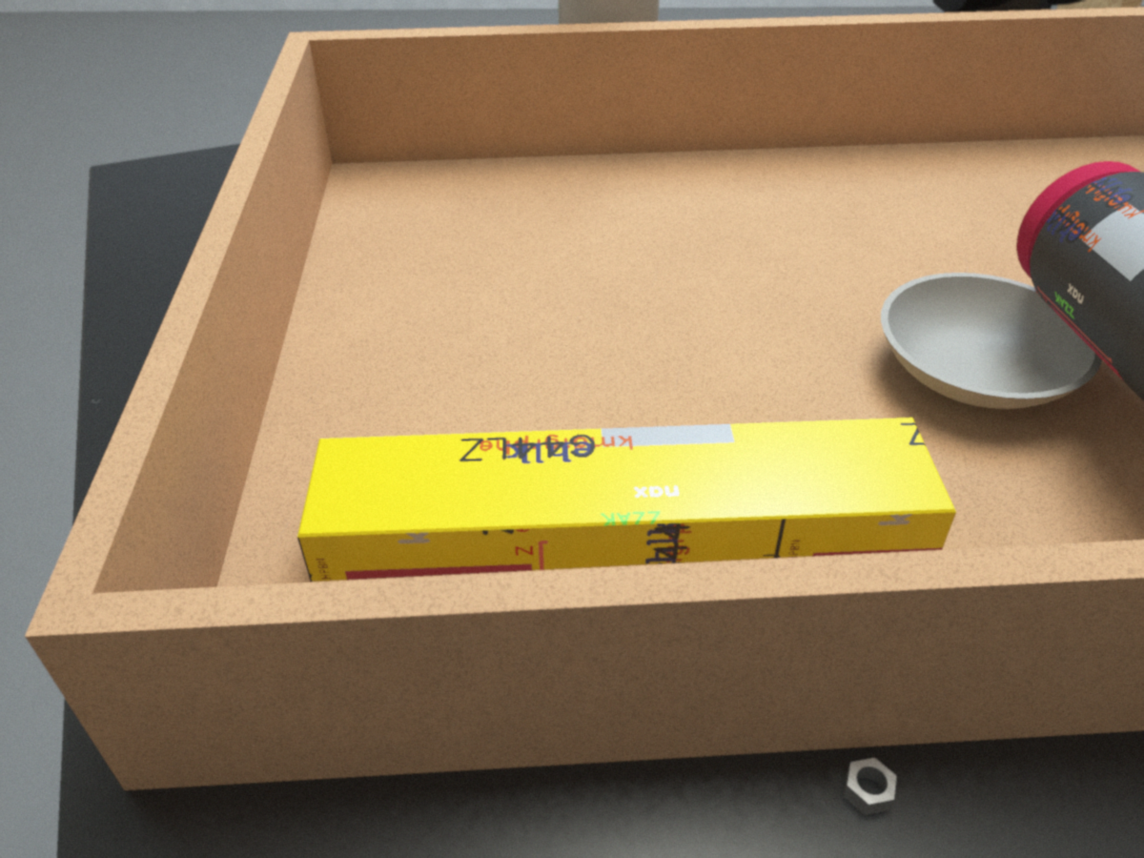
Depth of the nut from the viewer? Use a full sentence.
In this image, the depth of the nut is roughly 27.9 cm.
the nut how wide
Use a full sentence.
The nut has a width of 1.3 cm.
Which is closest to the camera between the bowl and the box? Use a full sentence.
Weighing the bowl against the box for camera distance, the nearer is the box.
